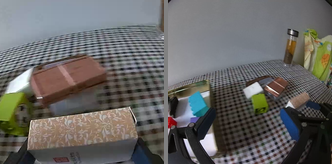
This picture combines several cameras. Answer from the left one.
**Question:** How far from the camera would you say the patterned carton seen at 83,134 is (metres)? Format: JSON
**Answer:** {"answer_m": 0.089}

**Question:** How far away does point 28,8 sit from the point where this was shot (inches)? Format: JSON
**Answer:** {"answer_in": 11.8}

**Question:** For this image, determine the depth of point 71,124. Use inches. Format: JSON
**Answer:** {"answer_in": 3.8}

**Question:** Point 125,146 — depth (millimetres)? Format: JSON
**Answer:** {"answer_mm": 89}

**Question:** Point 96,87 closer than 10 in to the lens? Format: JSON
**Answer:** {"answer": true}

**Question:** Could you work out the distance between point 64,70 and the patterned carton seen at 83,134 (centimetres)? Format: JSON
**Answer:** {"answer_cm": 7.7}

